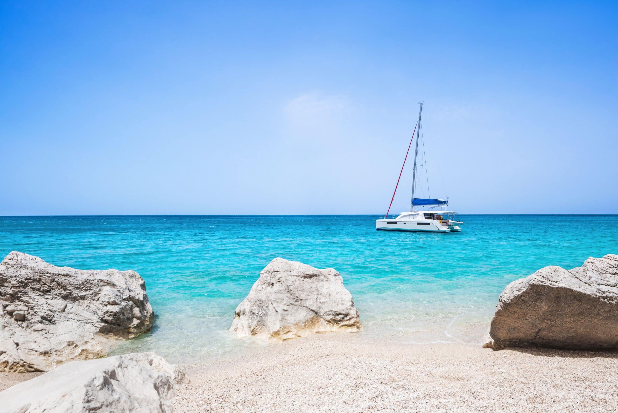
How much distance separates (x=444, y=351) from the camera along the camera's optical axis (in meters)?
4.94

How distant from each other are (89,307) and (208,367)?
276 centimetres

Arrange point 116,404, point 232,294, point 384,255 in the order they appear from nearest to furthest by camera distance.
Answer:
1. point 116,404
2. point 232,294
3. point 384,255

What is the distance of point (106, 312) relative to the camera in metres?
5.66

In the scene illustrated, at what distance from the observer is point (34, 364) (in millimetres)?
4578

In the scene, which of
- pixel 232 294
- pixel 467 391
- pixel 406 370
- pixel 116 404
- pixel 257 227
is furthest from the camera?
pixel 257 227

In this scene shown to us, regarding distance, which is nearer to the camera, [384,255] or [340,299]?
[340,299]

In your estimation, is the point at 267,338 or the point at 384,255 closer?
the point at 267,338

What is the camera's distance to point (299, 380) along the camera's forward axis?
348cm

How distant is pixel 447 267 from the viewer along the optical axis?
40.9 feet

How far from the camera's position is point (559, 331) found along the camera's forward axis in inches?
165

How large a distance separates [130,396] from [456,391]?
10.3 feet

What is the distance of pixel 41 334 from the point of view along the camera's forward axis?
5.00 metres

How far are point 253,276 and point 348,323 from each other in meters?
5.40

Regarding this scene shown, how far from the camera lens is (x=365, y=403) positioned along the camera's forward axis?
2891 mm

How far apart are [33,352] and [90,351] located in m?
0.74

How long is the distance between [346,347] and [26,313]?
213 inches

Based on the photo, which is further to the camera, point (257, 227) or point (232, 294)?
point (257, 227)

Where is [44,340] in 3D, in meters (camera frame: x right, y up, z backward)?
(-4.28, -2.17, -4.93)

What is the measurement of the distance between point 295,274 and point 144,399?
160 inches

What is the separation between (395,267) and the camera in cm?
1239

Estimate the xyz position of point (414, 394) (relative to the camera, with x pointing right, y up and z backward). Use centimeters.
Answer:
(105, -188, -305)

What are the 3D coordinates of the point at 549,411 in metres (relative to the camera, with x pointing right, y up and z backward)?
(2.15, -1.84, -2.72)
